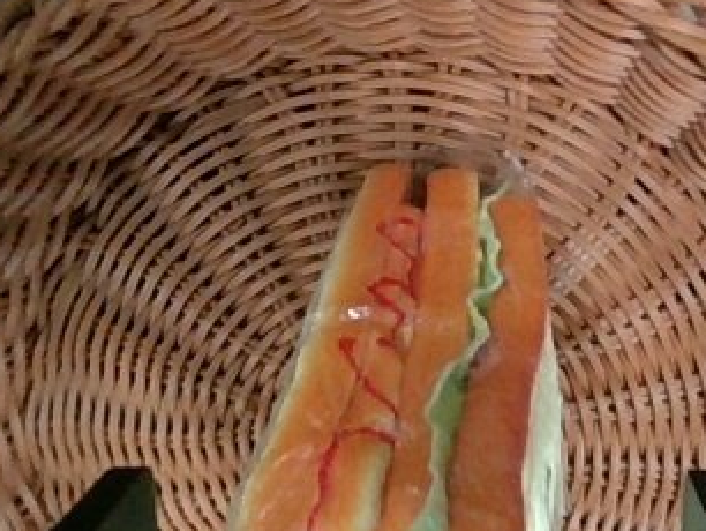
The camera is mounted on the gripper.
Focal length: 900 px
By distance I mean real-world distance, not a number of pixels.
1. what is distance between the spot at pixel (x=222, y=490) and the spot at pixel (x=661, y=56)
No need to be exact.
176 mm
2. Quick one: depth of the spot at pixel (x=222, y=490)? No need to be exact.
276 mm
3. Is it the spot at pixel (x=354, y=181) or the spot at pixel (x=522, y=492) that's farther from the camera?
the spot at pixel (x=354, y=181)
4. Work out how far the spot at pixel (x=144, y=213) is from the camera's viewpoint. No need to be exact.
261 mm
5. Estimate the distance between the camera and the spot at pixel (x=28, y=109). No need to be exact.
229 mm
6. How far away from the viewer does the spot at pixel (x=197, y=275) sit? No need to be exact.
262 mm
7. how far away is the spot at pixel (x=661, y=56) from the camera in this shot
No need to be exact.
195 mm
